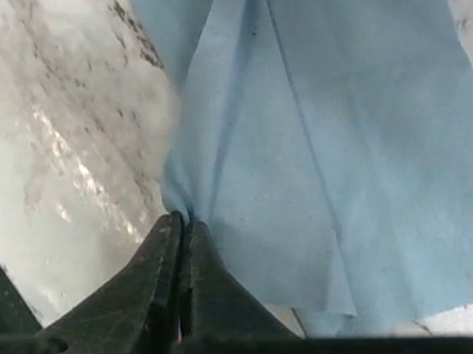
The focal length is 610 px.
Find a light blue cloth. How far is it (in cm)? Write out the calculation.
Location: (336, 159)
Edges: (182, 109), (451, 20)
Apparent size = sqrt((451 - 182)**2 + (109 - 20)**2) = 283 px
True size ~ 7.0 cm
Depth = focal length * true size / apparent size = 610 * 7.0 / 283 = 15.1 cm
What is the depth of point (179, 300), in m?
0.10
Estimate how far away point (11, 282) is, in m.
0.16
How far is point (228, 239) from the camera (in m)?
0.15
